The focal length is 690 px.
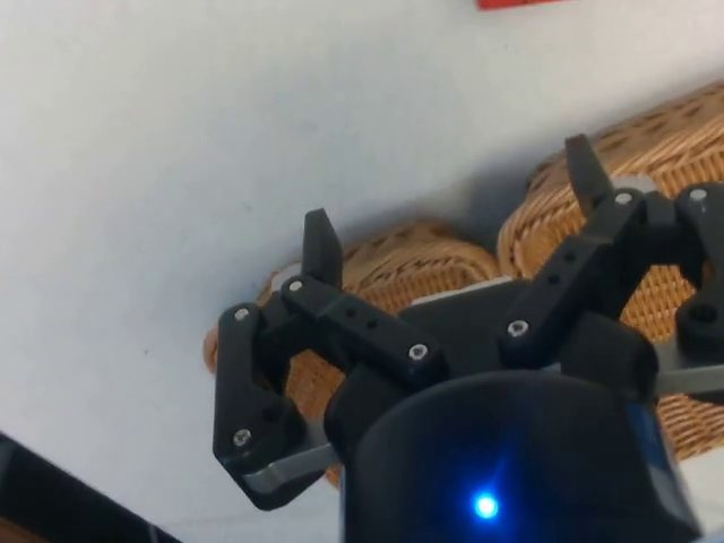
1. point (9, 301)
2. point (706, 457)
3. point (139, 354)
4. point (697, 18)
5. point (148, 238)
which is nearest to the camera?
point (697, 18)

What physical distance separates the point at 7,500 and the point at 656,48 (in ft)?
2.925

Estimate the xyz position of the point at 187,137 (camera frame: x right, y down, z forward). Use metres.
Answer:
(-0.101, -0.083, 0.393)

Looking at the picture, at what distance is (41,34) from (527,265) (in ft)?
0.924

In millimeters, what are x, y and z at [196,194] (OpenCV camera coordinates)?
(-103, -55, 422)

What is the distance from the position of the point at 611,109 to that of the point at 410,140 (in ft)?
0.370

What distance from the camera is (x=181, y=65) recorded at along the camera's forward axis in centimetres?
36.3

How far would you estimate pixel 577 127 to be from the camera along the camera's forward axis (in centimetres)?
39.4

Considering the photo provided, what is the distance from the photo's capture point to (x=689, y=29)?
352 mm

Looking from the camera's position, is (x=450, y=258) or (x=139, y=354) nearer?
(x=450, y=258)

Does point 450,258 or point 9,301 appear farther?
point 9,301

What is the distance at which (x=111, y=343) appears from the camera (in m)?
0.521

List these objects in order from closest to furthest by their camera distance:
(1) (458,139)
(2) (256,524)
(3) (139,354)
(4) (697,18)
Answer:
(4) (697,18) < (1) (458,139) < (3) (139,354) < (2) (256,524)

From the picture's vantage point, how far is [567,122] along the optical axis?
392 millimetres

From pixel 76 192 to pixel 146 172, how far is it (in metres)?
0.047

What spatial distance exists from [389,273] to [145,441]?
0.345 meters

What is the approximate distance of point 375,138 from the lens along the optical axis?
39.7cm

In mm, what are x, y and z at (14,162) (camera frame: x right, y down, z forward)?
(-204, -71, 404)

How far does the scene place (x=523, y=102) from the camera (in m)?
0.382

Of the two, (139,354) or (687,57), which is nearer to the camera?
(687,57)

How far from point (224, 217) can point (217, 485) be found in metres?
0.346

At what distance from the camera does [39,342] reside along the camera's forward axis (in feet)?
1.699

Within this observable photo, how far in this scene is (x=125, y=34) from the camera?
0.350 m
